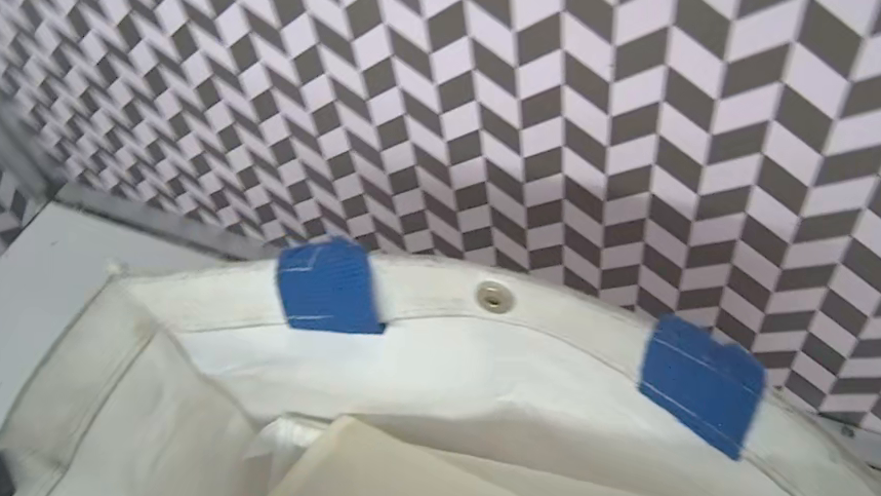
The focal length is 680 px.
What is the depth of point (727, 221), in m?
0.358
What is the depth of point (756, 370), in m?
0.234
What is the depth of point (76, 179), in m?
0.688
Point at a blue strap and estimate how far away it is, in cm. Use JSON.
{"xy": [702, 378], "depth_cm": 23.5}
